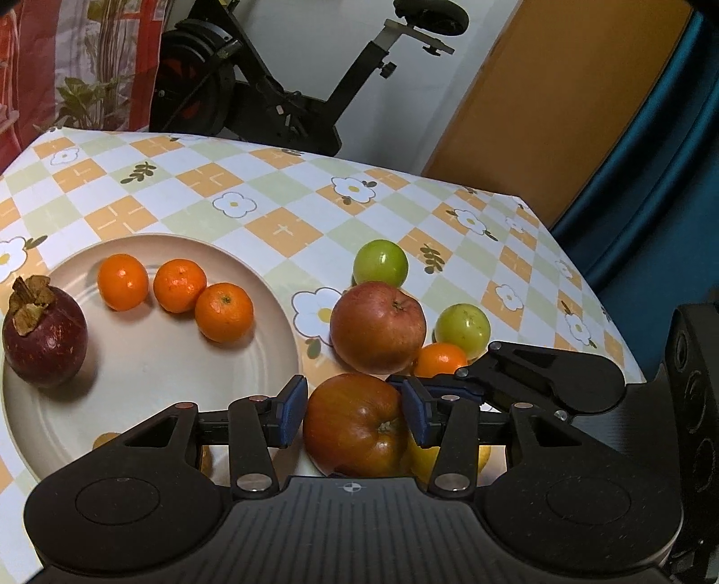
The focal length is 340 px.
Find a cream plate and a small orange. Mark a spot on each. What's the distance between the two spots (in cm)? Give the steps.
Cream plate: at (148, 360), depth: about 18.1 cm
Small orange: at (223, 309), depth: about 19.2 cm
Difference in the image plane: about 6.0 cm
Depth difference = 19.2 - 18.1 = 1.1 cm
Straight-line distance = sqrt(difference in the image plane^2 + depth difference^2) = sqrt(6.0^2 + 1.1^2) = 6.1 cm
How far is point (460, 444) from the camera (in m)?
0.076
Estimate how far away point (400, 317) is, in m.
0.212
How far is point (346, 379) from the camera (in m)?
0.170
